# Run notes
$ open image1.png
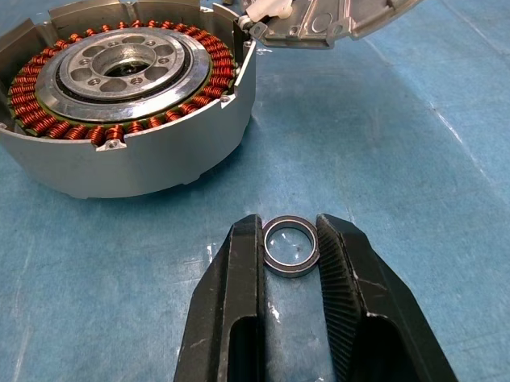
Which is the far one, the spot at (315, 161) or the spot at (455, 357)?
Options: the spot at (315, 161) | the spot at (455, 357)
the spot at (315, 161)
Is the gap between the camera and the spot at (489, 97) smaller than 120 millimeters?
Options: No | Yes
No
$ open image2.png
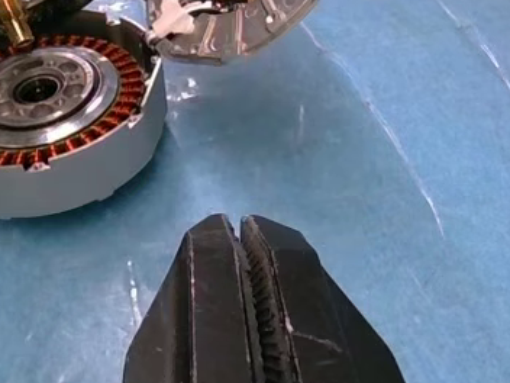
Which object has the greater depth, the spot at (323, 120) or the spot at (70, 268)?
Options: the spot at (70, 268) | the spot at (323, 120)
the spot at (323, 120)
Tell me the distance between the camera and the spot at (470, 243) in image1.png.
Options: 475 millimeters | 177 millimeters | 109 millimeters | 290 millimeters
109 millimeters
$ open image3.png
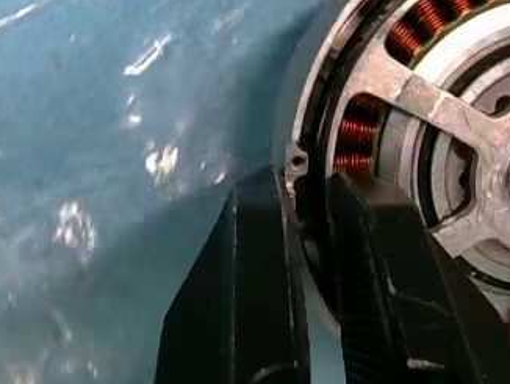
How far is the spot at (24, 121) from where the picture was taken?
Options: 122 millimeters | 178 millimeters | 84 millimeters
122 millimeters
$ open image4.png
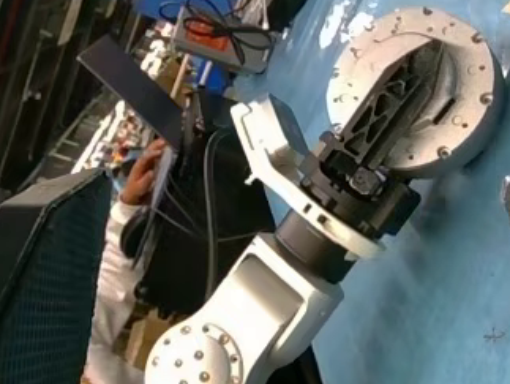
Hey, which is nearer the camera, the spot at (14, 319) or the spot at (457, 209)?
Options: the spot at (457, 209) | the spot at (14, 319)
the spot at (14, 319)
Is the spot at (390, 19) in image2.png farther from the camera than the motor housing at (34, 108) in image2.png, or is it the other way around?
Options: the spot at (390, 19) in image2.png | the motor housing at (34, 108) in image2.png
the spot at (390, 19) in image2.png
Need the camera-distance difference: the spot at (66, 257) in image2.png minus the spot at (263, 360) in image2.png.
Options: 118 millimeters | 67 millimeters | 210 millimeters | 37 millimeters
118 millimeters
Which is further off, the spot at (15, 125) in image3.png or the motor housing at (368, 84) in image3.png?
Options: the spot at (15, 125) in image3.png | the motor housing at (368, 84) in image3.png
the spot at (15, 125) in image3.png
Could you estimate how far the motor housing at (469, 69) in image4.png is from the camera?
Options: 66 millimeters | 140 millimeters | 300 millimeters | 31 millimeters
300 millimeters
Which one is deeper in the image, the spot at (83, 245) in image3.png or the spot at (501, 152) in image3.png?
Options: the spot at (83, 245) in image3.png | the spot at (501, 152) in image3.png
the spot at (83, 245) in image3.png
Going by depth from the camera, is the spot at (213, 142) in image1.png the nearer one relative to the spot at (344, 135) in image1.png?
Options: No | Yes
Yes
